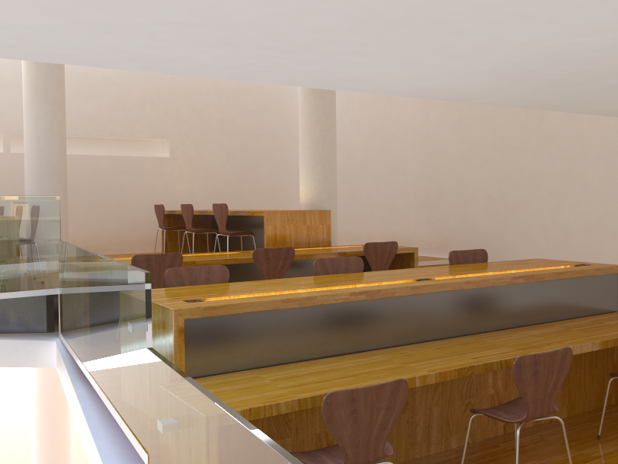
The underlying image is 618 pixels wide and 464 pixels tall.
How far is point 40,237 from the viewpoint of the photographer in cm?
561

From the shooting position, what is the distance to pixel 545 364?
297 cm

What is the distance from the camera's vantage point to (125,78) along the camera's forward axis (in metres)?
9.58

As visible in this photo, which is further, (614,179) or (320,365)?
(614,179)

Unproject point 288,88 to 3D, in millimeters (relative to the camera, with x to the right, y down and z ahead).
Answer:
(-331, -2330, 10913)

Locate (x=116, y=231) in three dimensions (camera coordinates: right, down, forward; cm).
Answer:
(-269, -1, 959)

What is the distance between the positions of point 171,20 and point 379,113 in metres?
8.72

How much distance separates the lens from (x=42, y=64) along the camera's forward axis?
23.8 ft

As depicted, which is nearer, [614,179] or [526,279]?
[526,279]

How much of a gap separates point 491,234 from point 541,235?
0.70 meters

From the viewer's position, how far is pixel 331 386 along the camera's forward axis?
9.20 feet

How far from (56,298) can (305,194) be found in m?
2.87

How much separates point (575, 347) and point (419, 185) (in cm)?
519

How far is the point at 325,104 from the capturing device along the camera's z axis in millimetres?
7498

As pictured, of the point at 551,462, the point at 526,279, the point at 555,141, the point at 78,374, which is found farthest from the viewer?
the point at 555,141

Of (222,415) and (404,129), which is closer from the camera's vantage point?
(222,415)

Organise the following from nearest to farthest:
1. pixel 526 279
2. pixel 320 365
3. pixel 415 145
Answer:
pixel 320 365 < pixel 526 279 < pixel 415 145

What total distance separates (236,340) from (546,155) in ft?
15.7

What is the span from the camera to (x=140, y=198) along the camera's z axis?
9.75 m

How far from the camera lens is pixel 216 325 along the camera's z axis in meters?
3.04

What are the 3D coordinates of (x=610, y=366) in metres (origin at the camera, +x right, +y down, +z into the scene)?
(2.00, 0.89, 4.43)

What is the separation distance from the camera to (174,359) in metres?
2.94

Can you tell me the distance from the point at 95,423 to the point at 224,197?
6.51 meters
